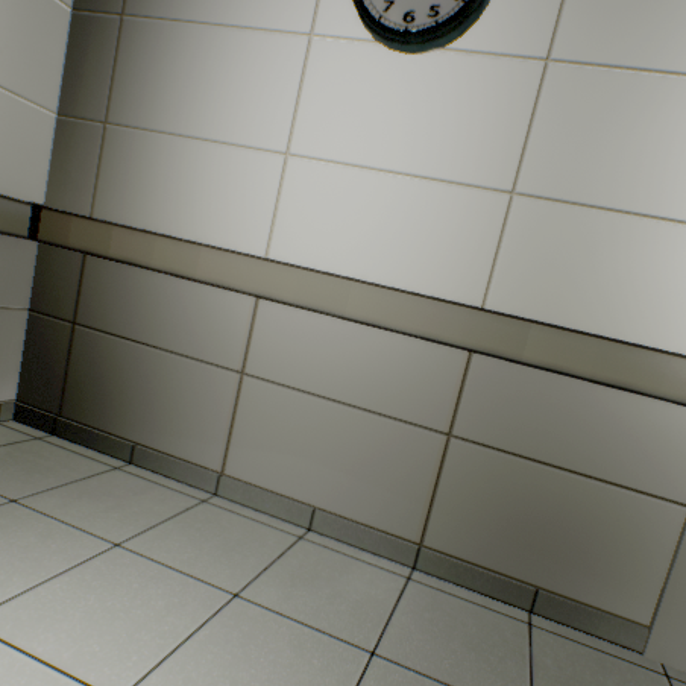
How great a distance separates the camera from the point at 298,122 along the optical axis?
2.21m

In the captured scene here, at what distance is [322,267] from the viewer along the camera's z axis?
7.14ft

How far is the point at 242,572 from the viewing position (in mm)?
1780

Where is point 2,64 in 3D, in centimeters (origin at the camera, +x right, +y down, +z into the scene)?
(-149, -123, 241)

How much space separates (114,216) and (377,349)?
150cm

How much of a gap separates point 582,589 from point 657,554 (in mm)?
319

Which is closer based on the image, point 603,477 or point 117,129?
point 603,477

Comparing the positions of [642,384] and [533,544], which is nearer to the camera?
[642,384]

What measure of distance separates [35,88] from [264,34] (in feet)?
3.83

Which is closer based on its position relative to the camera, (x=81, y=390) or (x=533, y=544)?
(x=533, y=544)

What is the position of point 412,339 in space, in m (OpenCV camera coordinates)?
(0.30, -0.01, 2.03)

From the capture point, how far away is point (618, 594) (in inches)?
68.5

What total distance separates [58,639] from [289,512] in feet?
3.36

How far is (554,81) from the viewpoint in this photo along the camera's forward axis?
1833mm

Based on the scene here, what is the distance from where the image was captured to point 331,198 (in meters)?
2.16

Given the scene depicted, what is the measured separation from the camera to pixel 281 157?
7.36ft

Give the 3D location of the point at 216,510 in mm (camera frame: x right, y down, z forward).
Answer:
(-559, 762, 2215)

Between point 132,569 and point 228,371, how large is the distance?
934 millimetres

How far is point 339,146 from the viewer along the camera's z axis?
7.04 ft

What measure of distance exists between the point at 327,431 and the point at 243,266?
0.83 m

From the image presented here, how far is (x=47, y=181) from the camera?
2714 mm

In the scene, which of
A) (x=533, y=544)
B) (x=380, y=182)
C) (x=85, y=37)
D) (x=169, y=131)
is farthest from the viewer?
(x=85, y=37)

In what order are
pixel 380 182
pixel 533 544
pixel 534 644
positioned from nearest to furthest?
pixel 534 644, pixel 533 544, pixel 380 182
